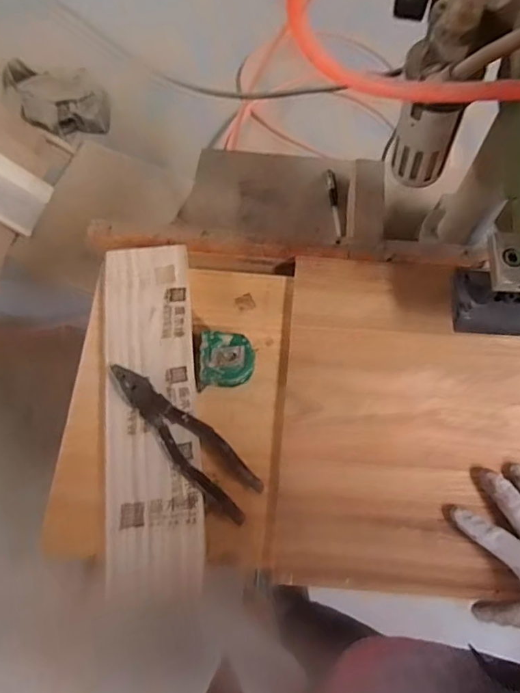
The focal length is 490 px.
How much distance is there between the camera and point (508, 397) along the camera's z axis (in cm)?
50.1

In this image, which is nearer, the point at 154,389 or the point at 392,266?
the point at 154,389

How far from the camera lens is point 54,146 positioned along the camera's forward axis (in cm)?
129.0

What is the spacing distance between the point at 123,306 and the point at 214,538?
0.870ft

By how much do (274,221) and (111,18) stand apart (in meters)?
1.127

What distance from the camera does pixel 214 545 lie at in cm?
46.6

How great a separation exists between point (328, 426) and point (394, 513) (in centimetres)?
10.6

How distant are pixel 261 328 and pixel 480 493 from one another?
11.10 inches

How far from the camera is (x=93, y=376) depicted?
21.00 inches

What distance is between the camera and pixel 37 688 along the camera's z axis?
1112 millimetres

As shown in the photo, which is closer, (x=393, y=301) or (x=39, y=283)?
(x=393, y=301)

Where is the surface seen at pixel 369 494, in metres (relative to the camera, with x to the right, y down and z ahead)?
(0.108, 0.147, 0.468)

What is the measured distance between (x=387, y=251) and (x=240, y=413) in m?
0.245

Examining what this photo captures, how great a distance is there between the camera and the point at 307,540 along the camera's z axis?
1.482 ft

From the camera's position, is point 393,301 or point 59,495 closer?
point 59,495

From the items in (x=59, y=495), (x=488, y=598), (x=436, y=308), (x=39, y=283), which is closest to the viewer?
(x=488, y=598)

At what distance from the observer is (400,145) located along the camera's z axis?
46.7cm

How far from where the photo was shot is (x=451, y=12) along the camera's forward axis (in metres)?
0.363

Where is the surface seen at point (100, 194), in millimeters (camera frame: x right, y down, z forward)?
(-364, -341, 1188)

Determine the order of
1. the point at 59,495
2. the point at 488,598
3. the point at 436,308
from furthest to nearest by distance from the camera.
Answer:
the point at 436,308
the point at 59,495
the point at 488,598

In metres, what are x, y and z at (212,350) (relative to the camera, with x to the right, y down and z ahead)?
(-0.047, 0.008, 0.510)

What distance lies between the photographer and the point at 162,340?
533 mm

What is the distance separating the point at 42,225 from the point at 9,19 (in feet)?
2.517
